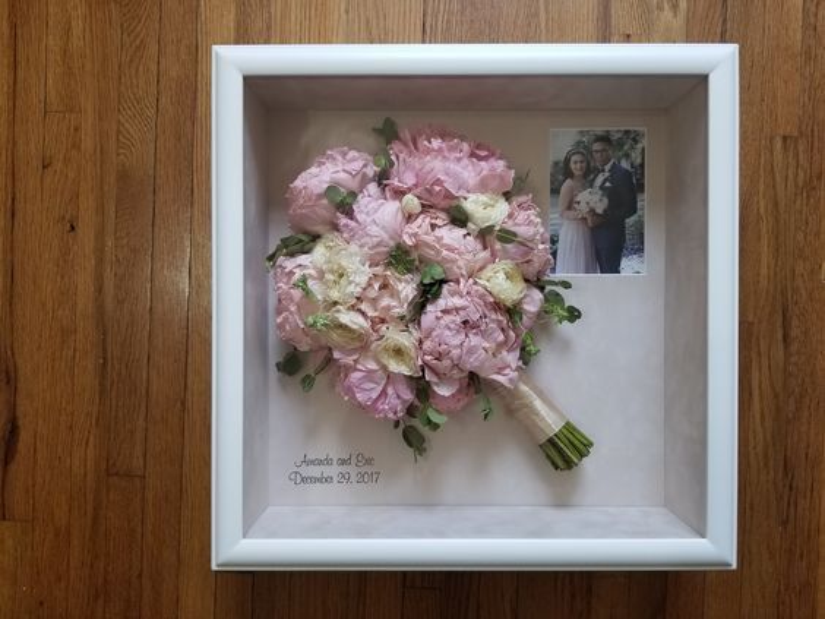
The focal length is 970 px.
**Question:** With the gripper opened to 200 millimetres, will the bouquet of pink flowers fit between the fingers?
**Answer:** No.

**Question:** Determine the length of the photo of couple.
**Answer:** ~144 millimetres.

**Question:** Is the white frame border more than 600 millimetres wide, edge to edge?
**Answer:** No.

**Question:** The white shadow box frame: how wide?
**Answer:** ~512 millimetres.

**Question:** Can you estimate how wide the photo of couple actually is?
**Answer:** ~95 millimetres.

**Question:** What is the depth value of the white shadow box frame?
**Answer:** ~1007 millimetres.

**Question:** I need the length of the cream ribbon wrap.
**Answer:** ~77 millimetres.

